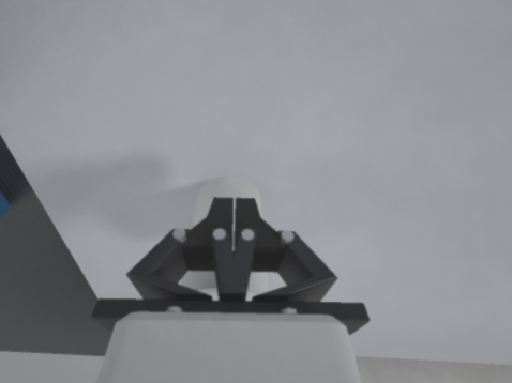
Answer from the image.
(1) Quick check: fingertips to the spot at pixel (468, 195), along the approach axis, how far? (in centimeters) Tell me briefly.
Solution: About 5.7 cm.
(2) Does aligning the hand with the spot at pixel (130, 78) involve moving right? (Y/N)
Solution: N
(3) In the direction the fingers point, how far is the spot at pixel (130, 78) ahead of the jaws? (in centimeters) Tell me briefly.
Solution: 6.3 cm forward.
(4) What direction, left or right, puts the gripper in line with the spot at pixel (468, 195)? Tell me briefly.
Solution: Right, I think.
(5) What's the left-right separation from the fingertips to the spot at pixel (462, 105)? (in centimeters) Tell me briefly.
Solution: Close to 13.3 cm to the right.
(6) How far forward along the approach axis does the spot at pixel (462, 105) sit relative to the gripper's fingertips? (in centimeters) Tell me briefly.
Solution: I'd say 6.1 cm.
